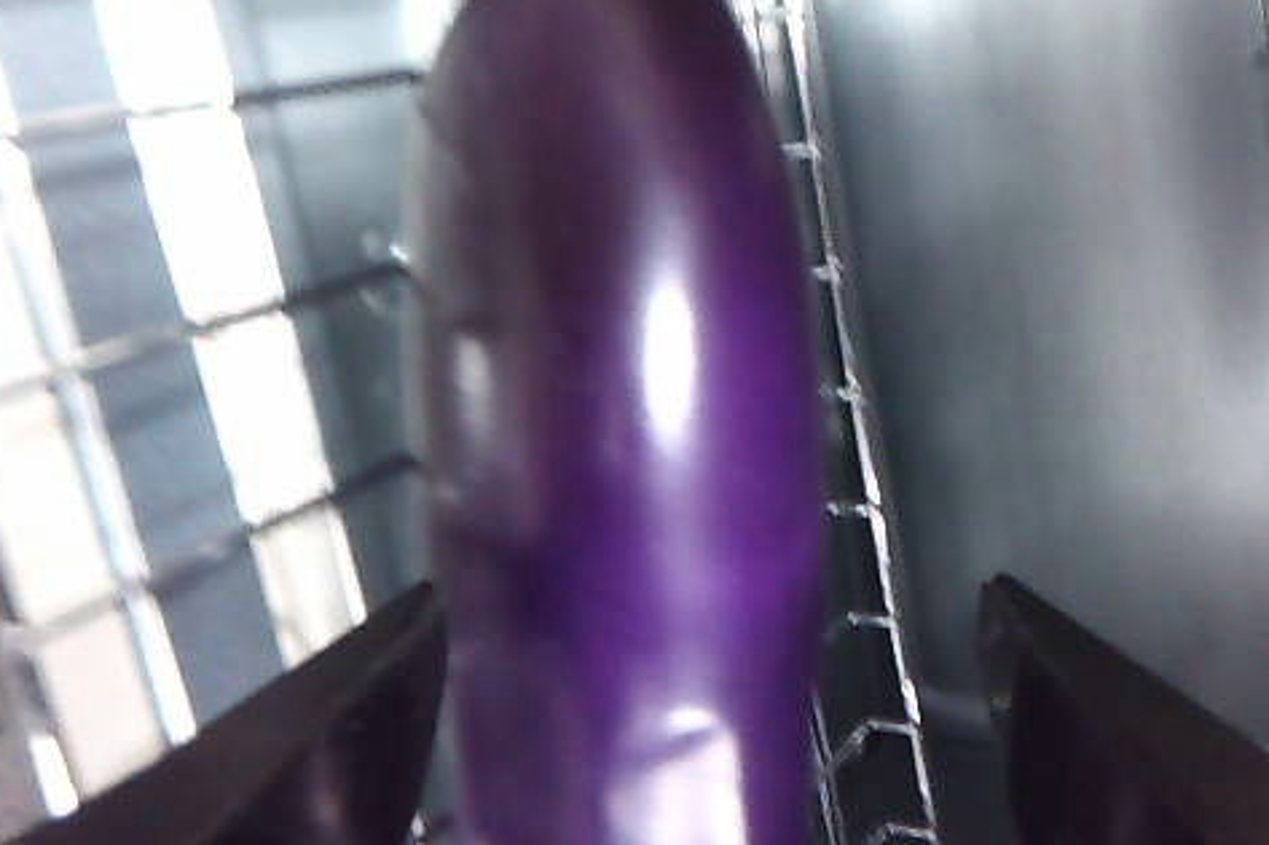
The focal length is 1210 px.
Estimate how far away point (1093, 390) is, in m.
0.28
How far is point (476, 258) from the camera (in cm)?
11.5
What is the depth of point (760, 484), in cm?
11.3
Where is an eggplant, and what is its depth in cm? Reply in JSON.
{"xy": [621, 465], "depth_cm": 11.0}
